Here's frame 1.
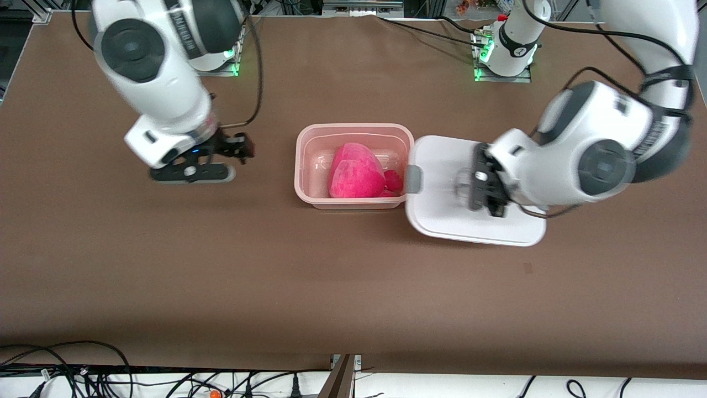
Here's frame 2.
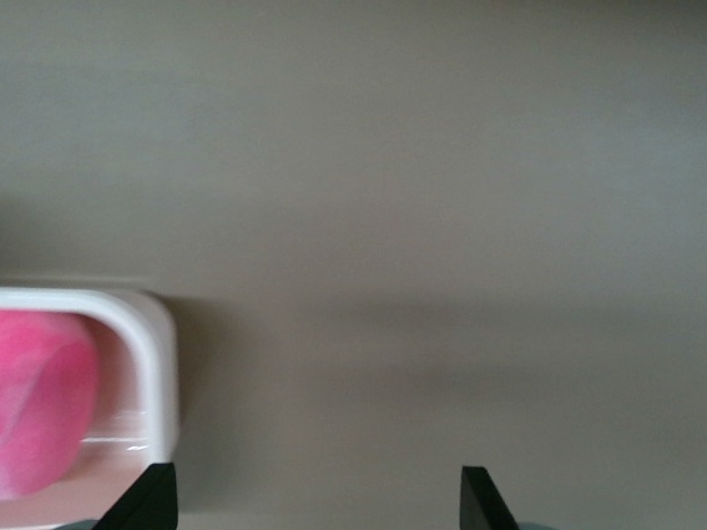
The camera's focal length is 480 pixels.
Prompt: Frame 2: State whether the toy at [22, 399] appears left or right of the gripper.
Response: left

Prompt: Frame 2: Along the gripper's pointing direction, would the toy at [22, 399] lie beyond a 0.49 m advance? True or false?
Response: false

